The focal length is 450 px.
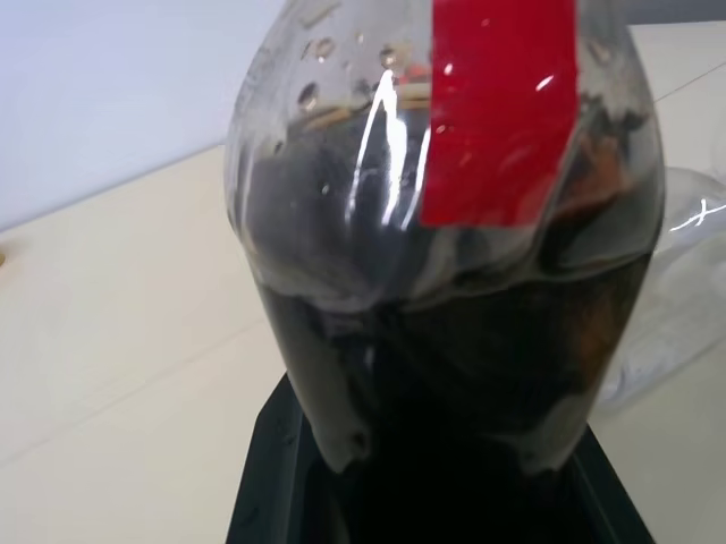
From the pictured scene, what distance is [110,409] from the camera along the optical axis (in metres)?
0.215

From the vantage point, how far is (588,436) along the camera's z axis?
0.071 meters

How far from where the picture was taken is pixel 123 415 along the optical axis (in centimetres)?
21.1

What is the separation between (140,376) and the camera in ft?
0.752

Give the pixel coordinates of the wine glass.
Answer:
(681, 296)

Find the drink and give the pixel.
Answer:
[454,373]

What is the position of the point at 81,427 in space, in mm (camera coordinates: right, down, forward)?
(-135, 74, 210)

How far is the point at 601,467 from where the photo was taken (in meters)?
0.066

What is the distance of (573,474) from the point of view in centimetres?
6.0

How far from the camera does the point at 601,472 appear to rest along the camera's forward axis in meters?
0.065

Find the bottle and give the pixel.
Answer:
(447,261)

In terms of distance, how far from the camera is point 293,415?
6.4cm

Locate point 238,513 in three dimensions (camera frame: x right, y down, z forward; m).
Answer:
(-0.016, 0.032, 0.058)
